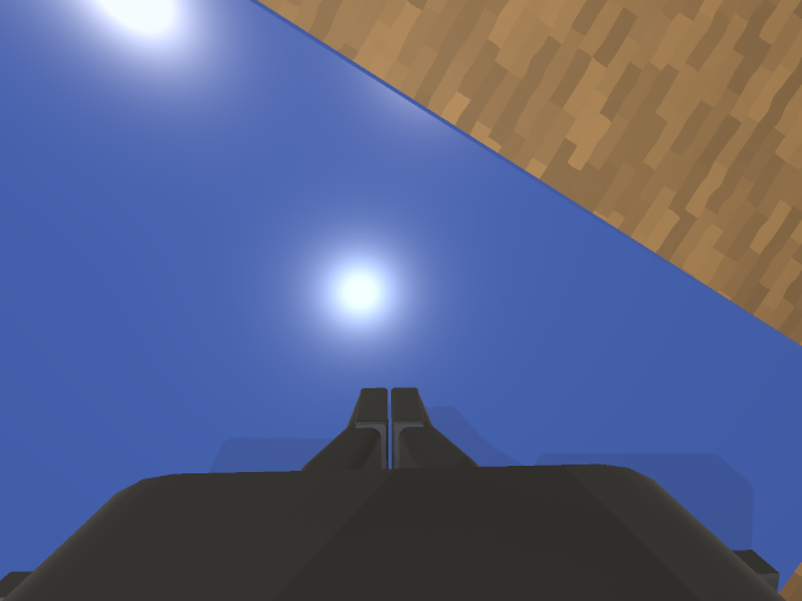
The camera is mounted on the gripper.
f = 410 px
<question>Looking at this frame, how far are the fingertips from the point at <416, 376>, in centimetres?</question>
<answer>around 3.0cm</answer>
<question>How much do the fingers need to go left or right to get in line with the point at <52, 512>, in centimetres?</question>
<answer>left 12.7cm</answer>
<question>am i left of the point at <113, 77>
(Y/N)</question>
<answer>N</answer>
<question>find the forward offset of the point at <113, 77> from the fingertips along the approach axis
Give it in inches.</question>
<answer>around 1.1in</answer>
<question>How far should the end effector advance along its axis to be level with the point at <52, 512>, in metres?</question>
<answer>around 0.024m</answer>
